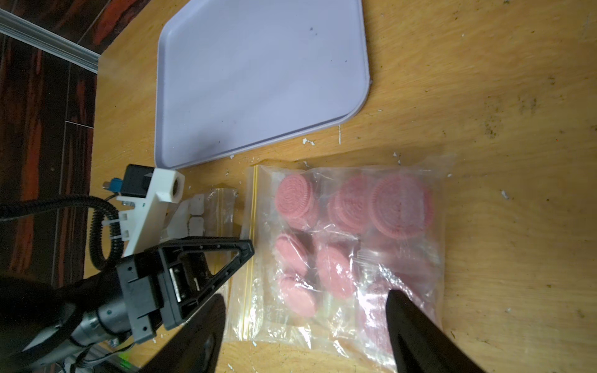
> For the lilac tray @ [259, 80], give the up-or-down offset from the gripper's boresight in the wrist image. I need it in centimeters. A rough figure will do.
8 cm up.
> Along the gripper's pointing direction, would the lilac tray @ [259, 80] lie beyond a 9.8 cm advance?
Yes.
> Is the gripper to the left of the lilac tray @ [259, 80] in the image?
No.
